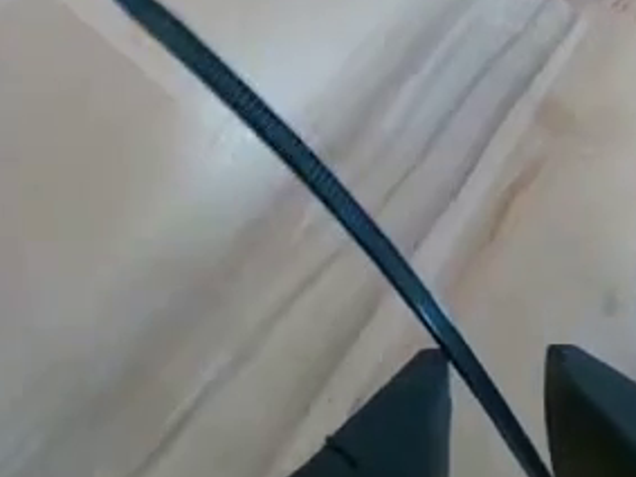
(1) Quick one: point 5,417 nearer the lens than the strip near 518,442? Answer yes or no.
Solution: Yes
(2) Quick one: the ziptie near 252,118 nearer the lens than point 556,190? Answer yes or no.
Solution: Yes
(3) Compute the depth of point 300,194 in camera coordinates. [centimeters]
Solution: 15 centimeters
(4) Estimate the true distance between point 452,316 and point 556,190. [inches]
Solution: 2 inches
